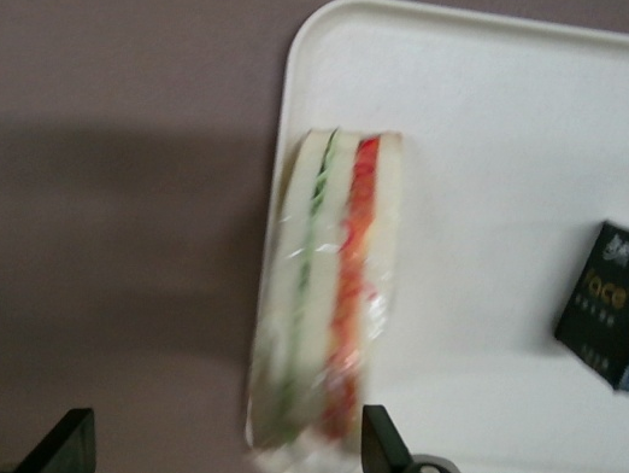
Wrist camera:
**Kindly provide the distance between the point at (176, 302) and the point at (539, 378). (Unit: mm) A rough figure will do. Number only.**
218

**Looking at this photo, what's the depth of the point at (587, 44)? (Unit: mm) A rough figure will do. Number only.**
233

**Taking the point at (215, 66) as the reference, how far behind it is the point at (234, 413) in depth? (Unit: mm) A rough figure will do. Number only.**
53

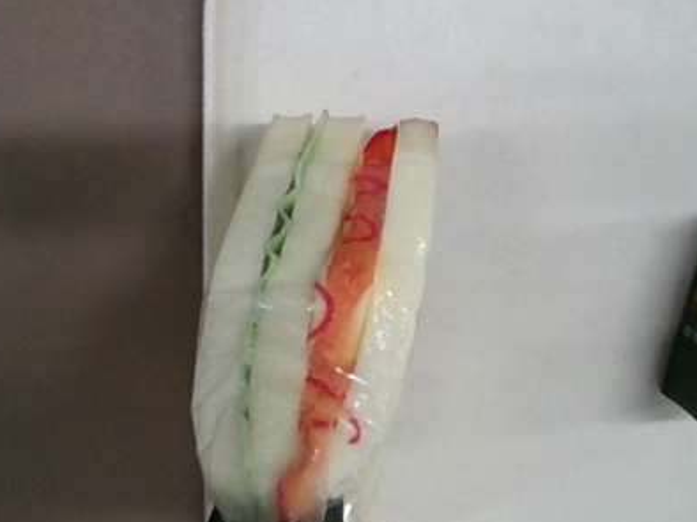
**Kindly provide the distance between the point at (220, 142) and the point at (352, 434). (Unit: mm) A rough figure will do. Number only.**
125

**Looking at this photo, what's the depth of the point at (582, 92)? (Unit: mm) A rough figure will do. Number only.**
232

